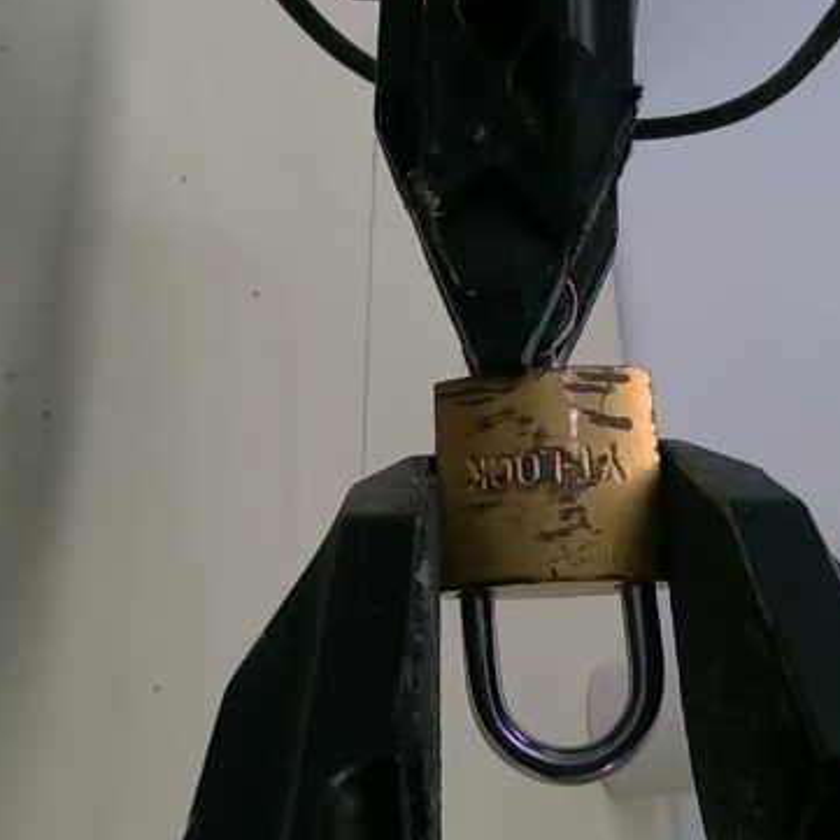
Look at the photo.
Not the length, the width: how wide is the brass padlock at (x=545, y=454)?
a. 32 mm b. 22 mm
b.
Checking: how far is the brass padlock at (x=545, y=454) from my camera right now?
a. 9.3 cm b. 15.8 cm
a.
